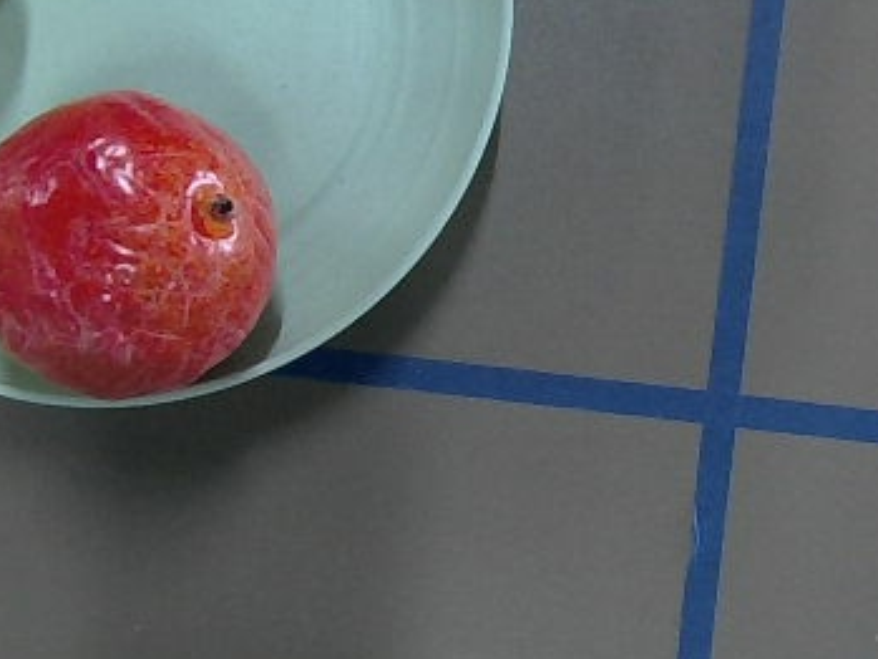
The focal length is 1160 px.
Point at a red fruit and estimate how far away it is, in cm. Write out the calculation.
Pixel: (116, 245)
Endpoints: (51, 378), (183, 112)
Size in the image = sqrt((183 - 51)^2 + (378 - 112)^2) = 297 px
Actual size: about 7.5 cm
Depth = focal length * actual size / size in the image = 1160 * 7.5 / 297 = 29.3 cm
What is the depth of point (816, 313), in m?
0.359
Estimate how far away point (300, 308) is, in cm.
33.9
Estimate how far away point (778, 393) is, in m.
0.358
